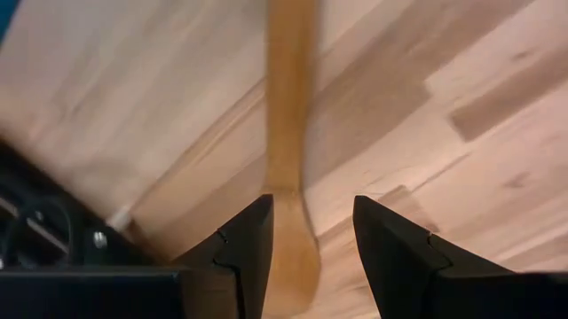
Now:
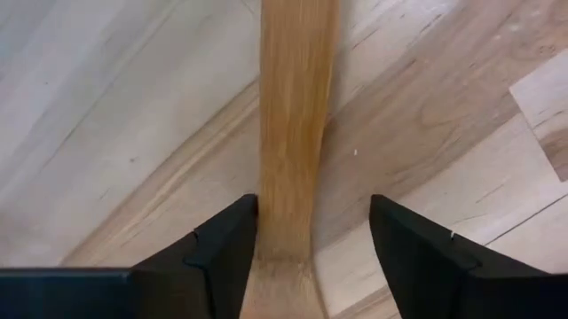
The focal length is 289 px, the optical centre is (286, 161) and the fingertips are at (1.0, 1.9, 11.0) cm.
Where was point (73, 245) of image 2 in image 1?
[152, 182]
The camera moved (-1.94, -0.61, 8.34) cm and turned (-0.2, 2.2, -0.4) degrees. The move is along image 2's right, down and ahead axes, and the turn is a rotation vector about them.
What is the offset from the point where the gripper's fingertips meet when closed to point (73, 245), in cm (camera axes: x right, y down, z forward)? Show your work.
Same point in image 1: (152, 182)
Lens distortion: small
Without the rotation = (152, 182) rotated by (0.2, -2.2, 0.4) degrees = (138, 180)
Parallax in x = 138 - 73 = 65 px
Pixels from centre = 138 - 286 = -148 px
Depth = (focal length * move right - pixels from centre * move ahead) / parallax = (289 * (-1.94) - (-148) * 8.34) / 65 = (-560.66 - (-1234.32)) / 65 = 673.66 / 65 = 10.4 cm
Right of the camera = (x - centre x) * depth / focal length = (73 - 286) * 10.4 / 289 = -7.7 cm
Down from the camera = (y - centre y) * depth / focal length = (245 - 161) * 10.4 / 289 = 3.0 cm
From the fingertips = (right, down, depth) - fingertips = (-7.7, 3.0, 10.4) - (1.0, 1.9, 11.0) = (-8.7, 1.1, -0.6) cm
Is that point where the fingertips would close? no
